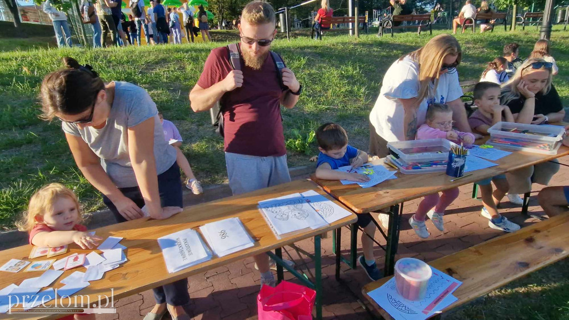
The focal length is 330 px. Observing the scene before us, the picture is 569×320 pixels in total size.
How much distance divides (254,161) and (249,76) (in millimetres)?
558

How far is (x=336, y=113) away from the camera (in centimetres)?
574

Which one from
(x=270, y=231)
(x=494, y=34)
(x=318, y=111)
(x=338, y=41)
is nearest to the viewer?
(x=270, y=231)

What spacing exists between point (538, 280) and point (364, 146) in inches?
111

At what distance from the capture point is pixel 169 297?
2072mm

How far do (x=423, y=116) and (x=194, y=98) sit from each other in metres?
1.82

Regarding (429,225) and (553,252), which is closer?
(553,252)

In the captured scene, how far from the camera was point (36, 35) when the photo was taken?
2033 centimetres

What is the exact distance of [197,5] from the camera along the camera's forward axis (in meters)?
13.5

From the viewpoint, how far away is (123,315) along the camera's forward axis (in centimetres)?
234

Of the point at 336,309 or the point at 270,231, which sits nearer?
the point at 270,231

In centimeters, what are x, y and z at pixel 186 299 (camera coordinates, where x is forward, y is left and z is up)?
(211, 63, -90)

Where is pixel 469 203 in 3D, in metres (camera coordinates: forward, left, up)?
(3.63, -2.05, -0.48)

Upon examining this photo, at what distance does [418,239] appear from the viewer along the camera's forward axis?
119 inches

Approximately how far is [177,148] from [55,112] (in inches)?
101

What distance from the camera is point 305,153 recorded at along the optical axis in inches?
182

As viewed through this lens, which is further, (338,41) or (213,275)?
(338,41)

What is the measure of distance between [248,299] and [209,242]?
1.04 m

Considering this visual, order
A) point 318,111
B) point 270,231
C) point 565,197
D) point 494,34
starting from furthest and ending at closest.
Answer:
point 494,34, point 318,111, point 565,197, point 270,231

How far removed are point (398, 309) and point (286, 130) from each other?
3648 mm

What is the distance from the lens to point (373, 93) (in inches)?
259

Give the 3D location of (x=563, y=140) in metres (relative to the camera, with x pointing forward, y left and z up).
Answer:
(2.62, -2.22, 0.16)

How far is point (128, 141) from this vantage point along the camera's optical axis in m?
1.76
